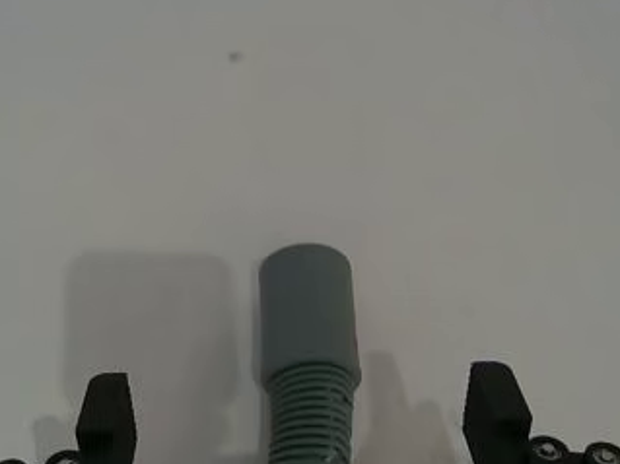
How far does the spot at pixel column 113, row 26 lie from the point of view of this shot? Use millimetres. Leave out the unit.
293
Check whether the spot at pixel column 238, row 121 lies at a greater depth than the spot at pixel column 494, row 410.
yep
In this image, which is closer: the spot at pixel column 14, row 86 or the spot at pixel column 413, row 428?
spot at pixel column 413, row 428
what depth is the spot at pixel column 543, row 393 at
Use millimetres. Leave out the unit.
231
